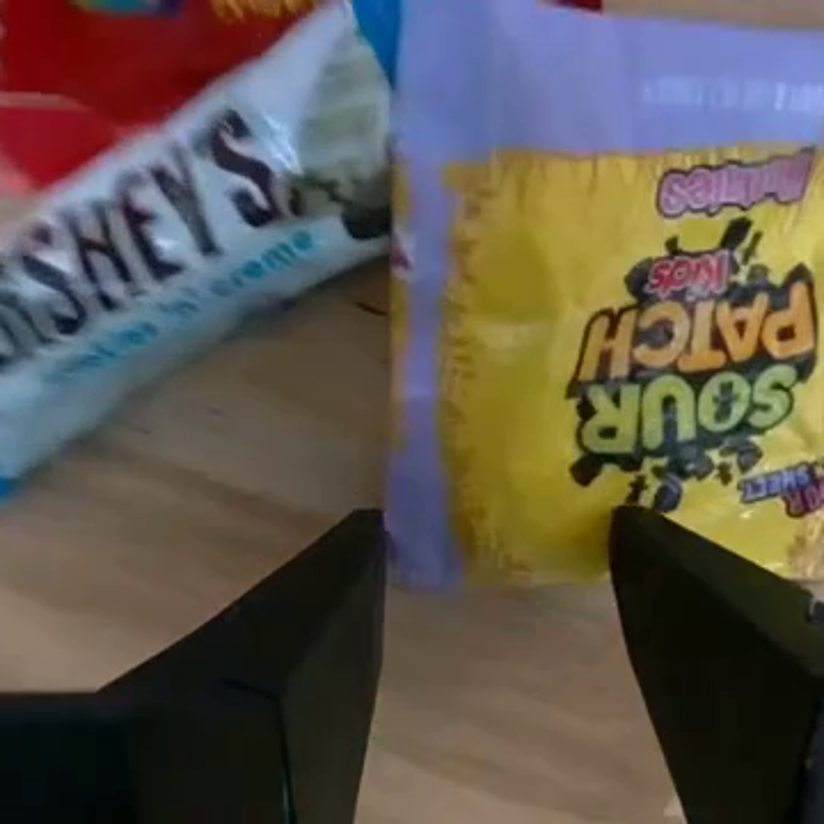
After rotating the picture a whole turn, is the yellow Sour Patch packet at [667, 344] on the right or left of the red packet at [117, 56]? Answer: Right
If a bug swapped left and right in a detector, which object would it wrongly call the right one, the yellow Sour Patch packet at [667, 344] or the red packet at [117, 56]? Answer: The red packet
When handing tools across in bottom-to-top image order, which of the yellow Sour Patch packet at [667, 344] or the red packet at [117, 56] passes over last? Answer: The red packet
